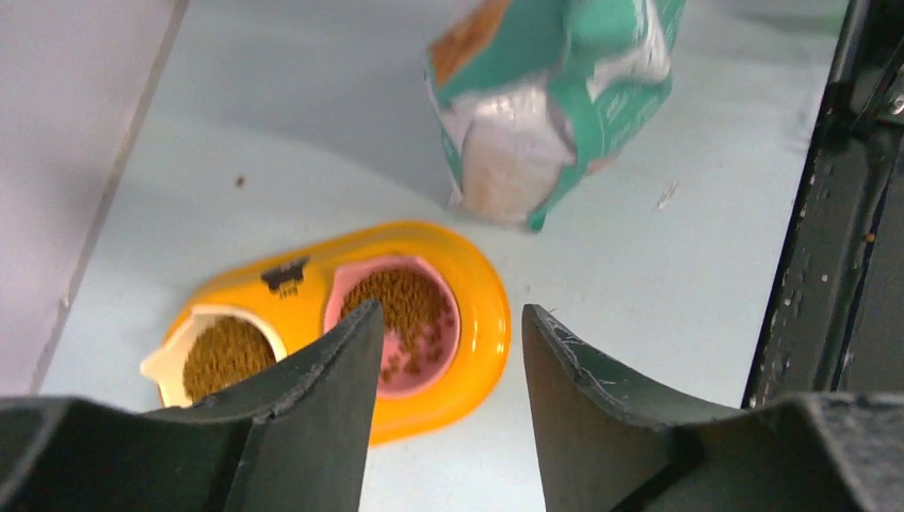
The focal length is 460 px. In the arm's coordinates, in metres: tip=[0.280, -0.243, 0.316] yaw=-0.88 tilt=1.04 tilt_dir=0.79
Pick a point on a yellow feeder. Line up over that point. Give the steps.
Yellow feeder: at (284, 292)
Where the gripper would land: (505, 320)
Error right in the picture ≈ -0.210 m
Error up in the picture ≈ 0.027 m
Picture right, in the arm's axes = (cos(yaw), sin(yaw)) = (cos(-0.88), sin(-0.88)) = (0.637, -0.771)
Picture up, in the arm's axes = (-sin(yaw), cos(yaw)) = (0.771, 0.637)
Move = error right × picture right + error up × picture up = -0.210 × (0.637, -0.771) + 0.027 × (0.771, 0.637) = (-0.113, 0.179) m
Target = tip + move = (0.280, -0.243) + (-0.113, 0.179) = (0.167, -0.064) m
Length of the move = √((-0.113)² + 0.179²) = 0.212 m
Already lined up (within 0.02 m)? 0.212 ≥ 0.02, so no
